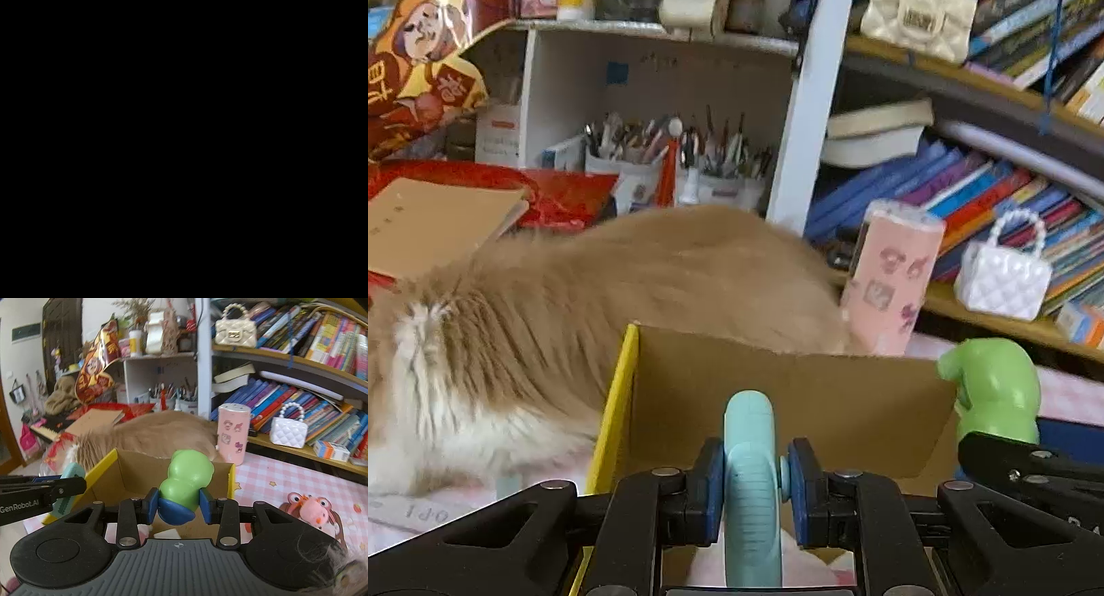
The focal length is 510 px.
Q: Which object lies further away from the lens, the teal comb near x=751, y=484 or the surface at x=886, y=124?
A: The surface at x=886, y=124.
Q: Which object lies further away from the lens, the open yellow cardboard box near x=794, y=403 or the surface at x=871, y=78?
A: The surface at x=871, y=78.
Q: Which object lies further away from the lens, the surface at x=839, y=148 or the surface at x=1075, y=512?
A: The surface at x=839, y=148.
